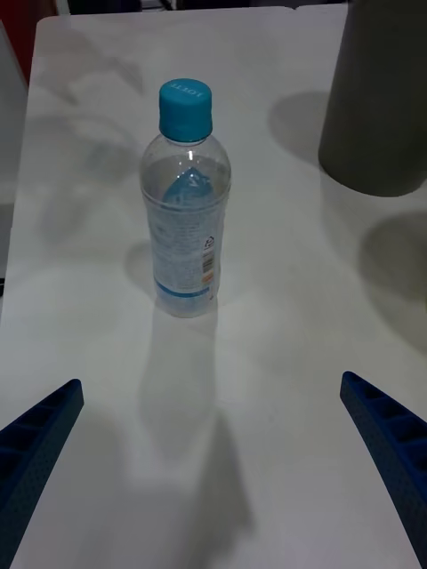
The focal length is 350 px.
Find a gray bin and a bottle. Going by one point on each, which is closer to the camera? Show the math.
Gray bin: pixel (378, 97), depth: about 37.5 cm
Bottle: pixel (185, 204), depth: about 23.1 cm
Comparison: 23.1 < 37.5
Answer: bottle
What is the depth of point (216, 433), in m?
0.295
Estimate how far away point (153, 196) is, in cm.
23.1
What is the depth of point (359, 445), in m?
0.294
